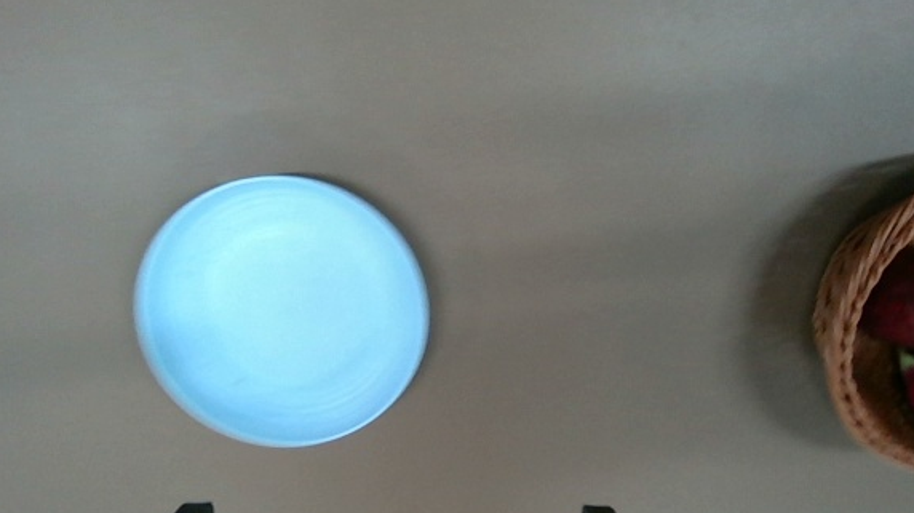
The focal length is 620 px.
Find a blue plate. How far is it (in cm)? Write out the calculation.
Location: (280, 304)
Edge pixels: (135, 311), (427, 311)
Span in pixels = 427 - 135 = 292 px
Physical span ≈ 20.1 cm
Distance = focal length × physical span / span in pixels = 620 × 20.1 / 292 = 42.7 cm
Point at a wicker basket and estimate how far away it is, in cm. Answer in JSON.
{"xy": [873, 403], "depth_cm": 47.6}
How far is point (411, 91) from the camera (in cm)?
41.9
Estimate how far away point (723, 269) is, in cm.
47.4
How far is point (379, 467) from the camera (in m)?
0.51
